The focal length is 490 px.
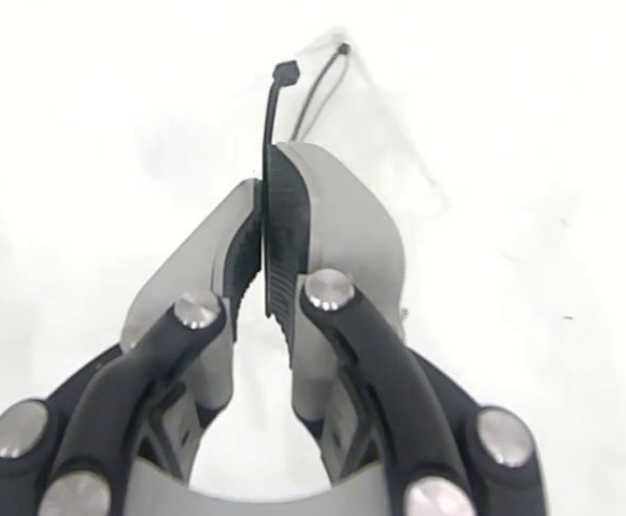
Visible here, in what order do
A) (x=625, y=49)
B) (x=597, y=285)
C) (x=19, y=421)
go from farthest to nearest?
1. (x=597, y=285)
2. (x=625, y=49)
3. (x=19, y=421)

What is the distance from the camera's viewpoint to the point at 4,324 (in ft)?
1.042

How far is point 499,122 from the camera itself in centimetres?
23.0

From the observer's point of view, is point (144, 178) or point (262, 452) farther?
point (262, 452)

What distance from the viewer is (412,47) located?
0.740ft

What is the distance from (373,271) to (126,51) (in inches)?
9.12

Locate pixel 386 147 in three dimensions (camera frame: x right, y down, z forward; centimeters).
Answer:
(3.6, -5.8, 24.2)

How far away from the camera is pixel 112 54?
0.251m

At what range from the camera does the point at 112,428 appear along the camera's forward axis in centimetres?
6.9

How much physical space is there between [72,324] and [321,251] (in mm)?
274

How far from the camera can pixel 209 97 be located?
0.816ft

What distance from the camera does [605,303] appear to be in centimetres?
24.7

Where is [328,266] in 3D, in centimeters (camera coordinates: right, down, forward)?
(0.2, 0.0, 8.8)

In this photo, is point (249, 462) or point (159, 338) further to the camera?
point (249, 462)

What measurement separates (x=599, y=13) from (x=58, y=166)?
11.71 inches

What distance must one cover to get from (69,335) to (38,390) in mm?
52

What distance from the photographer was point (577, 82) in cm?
22.0
